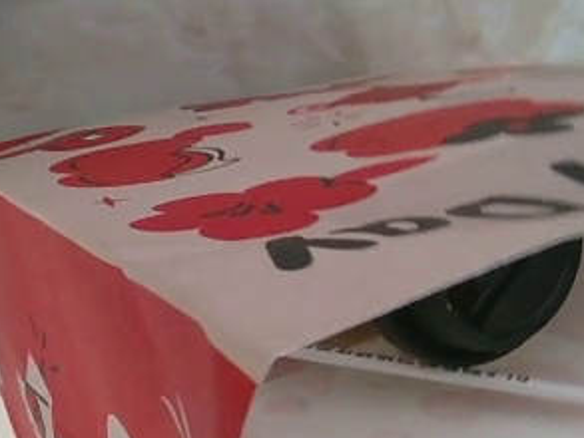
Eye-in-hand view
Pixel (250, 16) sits 37.0 centimetres from the camera.
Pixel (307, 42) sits 38.3 centimetres from the camera.
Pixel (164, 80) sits 35.2 centimetres from the camera.
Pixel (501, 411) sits 27.6 centimetres from the camera.
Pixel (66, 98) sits 33.3 centimetres from the camera.
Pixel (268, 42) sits 37.4 centimetres from the camera.
